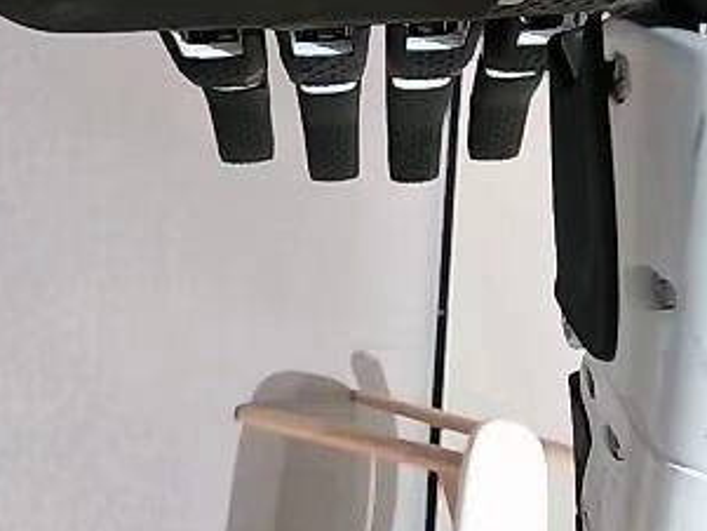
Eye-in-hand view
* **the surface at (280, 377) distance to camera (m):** 1.17
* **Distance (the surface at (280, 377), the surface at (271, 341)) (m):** 0.06
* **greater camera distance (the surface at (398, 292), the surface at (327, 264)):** surface at (398, 292)
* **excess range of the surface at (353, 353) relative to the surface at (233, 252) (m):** 0.29
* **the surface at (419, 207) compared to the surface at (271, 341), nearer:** surface at (271, 341)
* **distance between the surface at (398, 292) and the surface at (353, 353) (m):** 0.18
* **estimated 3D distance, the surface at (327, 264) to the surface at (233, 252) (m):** 0.24
